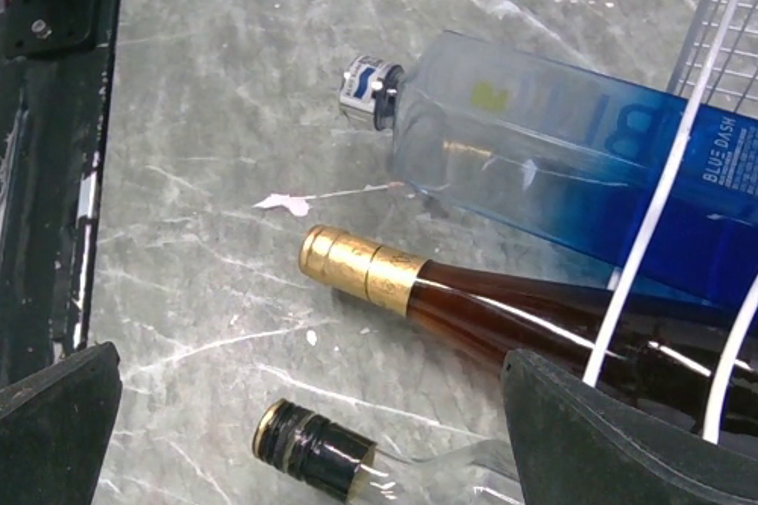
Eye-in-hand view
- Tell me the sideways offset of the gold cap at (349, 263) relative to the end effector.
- 1.4 centimetres right
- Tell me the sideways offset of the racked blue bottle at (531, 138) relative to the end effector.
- 9.2 centimetres right
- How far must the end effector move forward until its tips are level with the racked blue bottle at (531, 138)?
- 15.0 centimetres
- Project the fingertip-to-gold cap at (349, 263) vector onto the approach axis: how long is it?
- 13.1 centimetres
